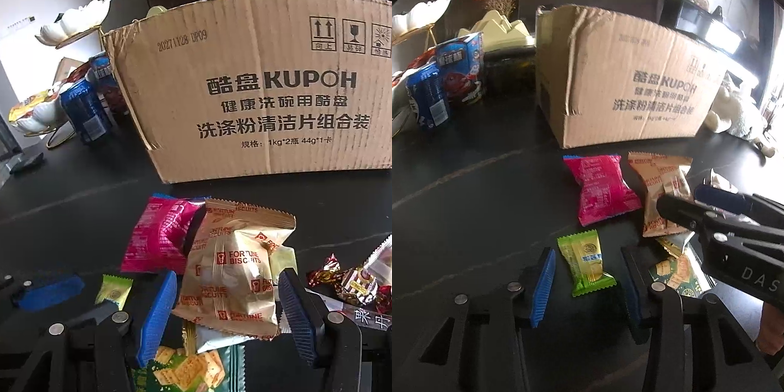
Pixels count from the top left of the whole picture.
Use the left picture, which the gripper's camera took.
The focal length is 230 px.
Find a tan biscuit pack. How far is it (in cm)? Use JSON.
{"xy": [235, 274], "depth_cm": 12.0}
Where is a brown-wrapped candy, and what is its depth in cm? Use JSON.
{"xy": [354, 282], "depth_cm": 11.6}
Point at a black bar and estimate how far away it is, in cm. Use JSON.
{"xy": [383, 324], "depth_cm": 9.6}
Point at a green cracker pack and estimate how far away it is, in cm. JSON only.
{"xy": [194, 383], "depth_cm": 10.3}
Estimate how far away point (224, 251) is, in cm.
12.4
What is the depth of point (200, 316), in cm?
12.4
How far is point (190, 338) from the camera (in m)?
0.122
